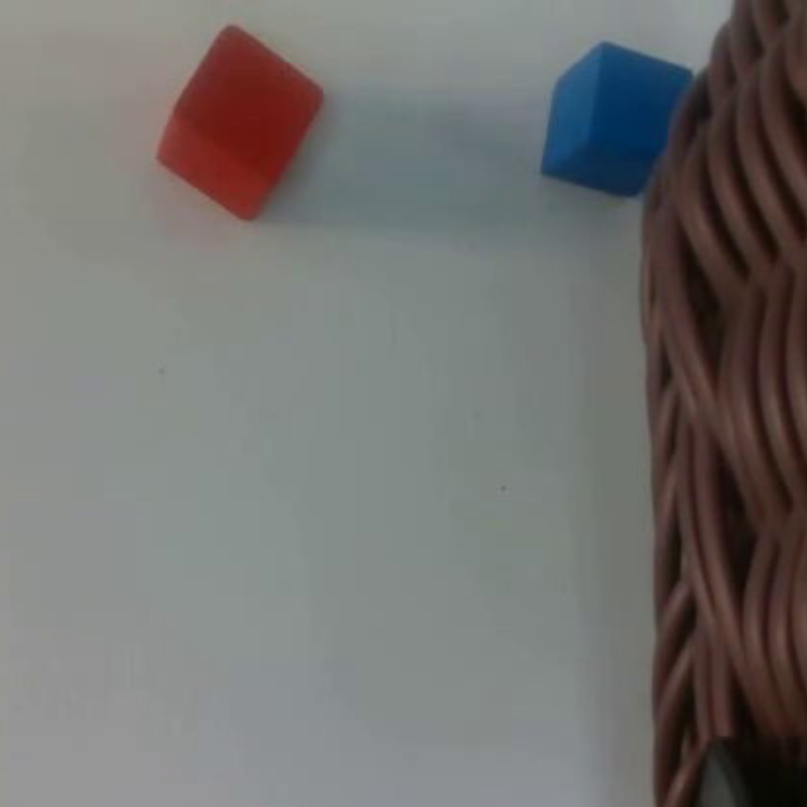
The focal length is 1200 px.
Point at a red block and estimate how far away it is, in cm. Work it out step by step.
Location: (239, 118)
Opposite edges: (197, 188), (281, 59)
Apparent size = √((281 − 197)² + (188 − 59)²) = 154 px
True size ≈ 3.8 cm
Depth = focal length × true size / apparent size = 1200 × 3.8 / 154 = 29.6 cm
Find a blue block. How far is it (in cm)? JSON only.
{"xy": [614, 118], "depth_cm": 32.5}
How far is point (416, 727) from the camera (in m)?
0.313
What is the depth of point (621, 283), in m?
0.354
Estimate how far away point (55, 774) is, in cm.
28.2
